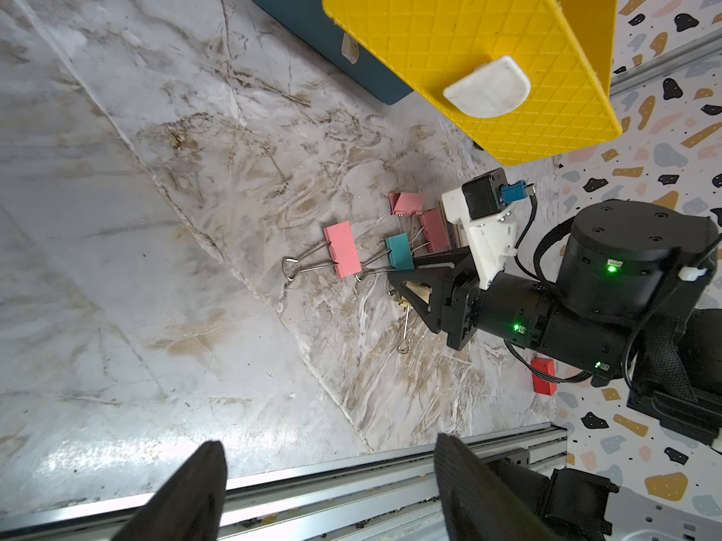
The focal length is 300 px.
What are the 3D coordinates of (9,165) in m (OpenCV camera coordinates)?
(-0.208, -0.058, 0.162)

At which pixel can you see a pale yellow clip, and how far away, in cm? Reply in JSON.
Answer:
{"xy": [418, 293], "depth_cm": 36.1}

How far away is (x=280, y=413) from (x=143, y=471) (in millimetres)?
107

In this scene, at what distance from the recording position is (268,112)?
0.277 m

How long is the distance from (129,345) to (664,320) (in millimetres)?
354

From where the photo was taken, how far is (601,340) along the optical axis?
0.243 metres

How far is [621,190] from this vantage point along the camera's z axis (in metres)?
0.739

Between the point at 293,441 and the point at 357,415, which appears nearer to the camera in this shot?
the point at 293,441

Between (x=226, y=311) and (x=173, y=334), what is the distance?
4.1 centimetres

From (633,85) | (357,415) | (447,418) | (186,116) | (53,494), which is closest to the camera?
(53,494)

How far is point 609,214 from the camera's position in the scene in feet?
0.730

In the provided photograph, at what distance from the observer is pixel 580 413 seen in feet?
2.280

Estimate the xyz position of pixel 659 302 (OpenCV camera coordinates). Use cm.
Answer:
(18.3, 1.9, 20.8)

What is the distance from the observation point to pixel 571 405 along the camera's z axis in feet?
2.329

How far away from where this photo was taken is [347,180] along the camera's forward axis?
0.335m

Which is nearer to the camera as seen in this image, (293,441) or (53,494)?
(53,494)

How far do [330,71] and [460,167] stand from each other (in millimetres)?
249

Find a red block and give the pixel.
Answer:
[544,389]

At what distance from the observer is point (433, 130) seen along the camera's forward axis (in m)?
0.445
